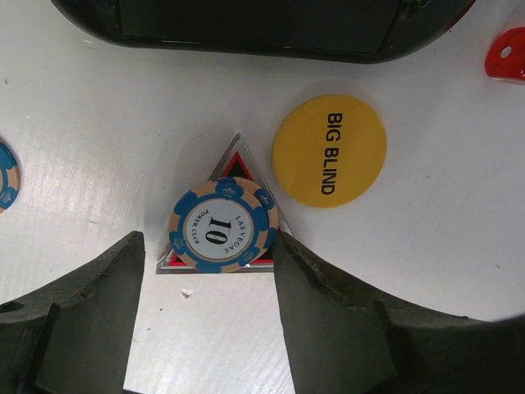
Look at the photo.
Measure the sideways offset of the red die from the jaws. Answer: 113 mm to the right, roughly.
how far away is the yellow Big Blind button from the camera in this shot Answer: Looks like 145 mm.
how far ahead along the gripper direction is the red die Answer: Still 36 mm.
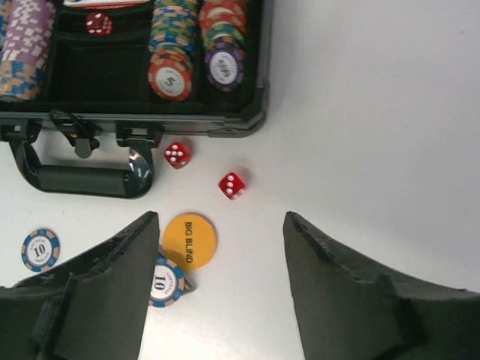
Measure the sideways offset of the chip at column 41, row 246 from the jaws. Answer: 175 mm to the left, roughly.
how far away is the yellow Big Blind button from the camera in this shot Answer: Looks like 281 mm.
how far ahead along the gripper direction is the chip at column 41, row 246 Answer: Still 66 mm.
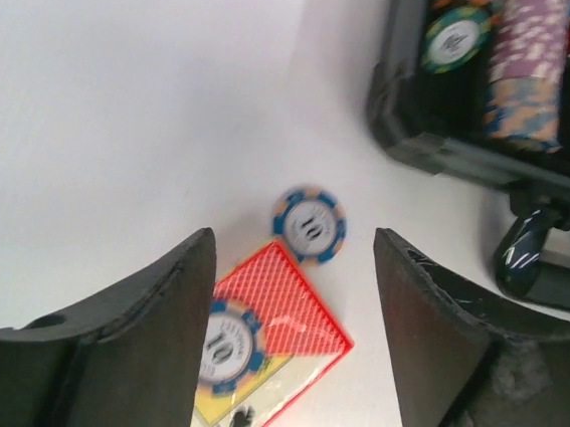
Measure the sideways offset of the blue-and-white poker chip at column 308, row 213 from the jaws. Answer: 6 mm to the right, roughly.
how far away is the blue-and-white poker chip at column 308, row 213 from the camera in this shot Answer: Looks like 228 mm.
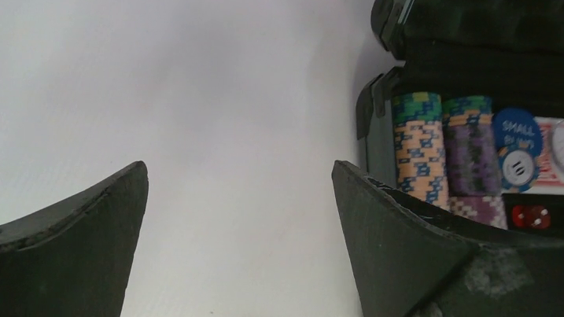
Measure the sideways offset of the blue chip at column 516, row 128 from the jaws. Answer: 226 mm to the right, roughly.
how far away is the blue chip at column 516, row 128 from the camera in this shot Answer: Looks like 275 mm.
